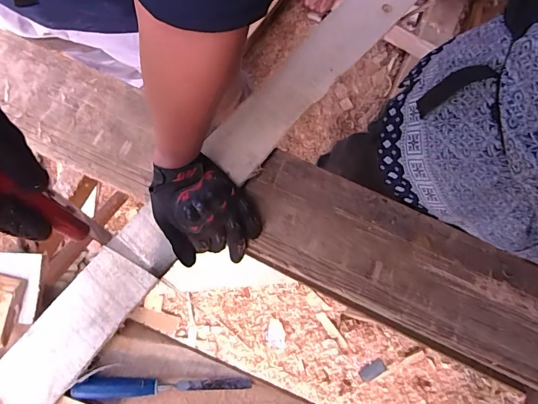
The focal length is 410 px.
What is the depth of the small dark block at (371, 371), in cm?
117.7
